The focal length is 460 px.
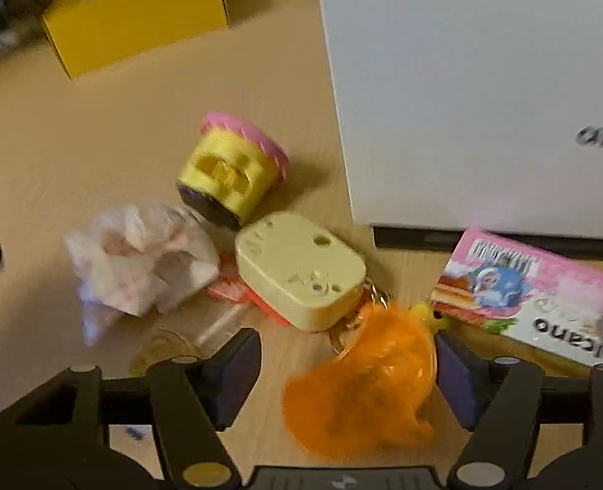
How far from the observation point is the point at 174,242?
0.157 metres

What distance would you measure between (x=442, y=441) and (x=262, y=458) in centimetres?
4.9

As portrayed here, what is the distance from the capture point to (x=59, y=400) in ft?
0.261

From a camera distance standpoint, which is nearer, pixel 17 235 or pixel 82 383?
pixel 82 383

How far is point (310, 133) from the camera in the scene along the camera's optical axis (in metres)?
0.200

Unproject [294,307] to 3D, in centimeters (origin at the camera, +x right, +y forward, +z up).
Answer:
(-0.2, 13.2, -1.8)

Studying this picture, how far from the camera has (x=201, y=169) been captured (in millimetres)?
156

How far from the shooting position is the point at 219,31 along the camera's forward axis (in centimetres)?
28.5

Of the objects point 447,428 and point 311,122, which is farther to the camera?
point 311,122

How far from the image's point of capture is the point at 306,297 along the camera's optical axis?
0.427 ft

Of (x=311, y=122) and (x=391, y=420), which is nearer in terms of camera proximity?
(x=391, y=420)

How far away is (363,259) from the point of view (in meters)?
0.141

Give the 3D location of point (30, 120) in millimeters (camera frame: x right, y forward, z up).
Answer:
(-171, 251, 78)

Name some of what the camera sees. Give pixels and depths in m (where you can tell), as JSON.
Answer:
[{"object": "yellow box", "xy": [140, 7]}, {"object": "white computer case", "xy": [557, 26]}, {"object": "cream keychain box", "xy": [302, 278], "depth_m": 0.136}, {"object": "pink snack packet", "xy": [576, 312]}, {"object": "wrapper", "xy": [140, 266], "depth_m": 0.152}, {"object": "orange soft toy", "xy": [364, 396], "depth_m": 0.120}]

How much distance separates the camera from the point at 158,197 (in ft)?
0.612

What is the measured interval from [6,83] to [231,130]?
0.268 meters

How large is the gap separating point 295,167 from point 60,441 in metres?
0.142

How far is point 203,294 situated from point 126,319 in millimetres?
29
